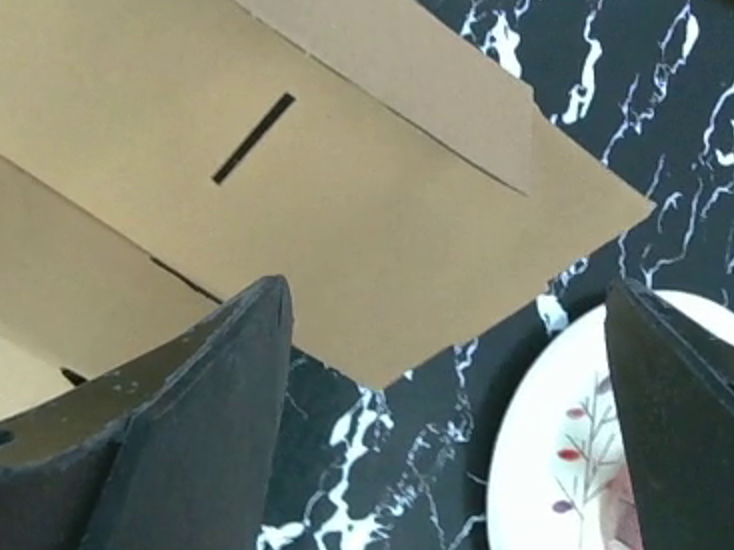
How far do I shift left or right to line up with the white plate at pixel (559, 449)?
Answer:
Probably 2.3 inches right.
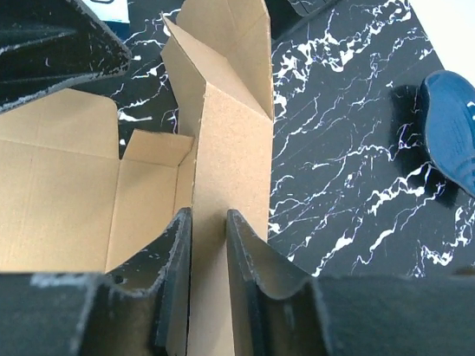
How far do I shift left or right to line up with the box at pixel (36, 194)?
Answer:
Probably 6.0 inches left.
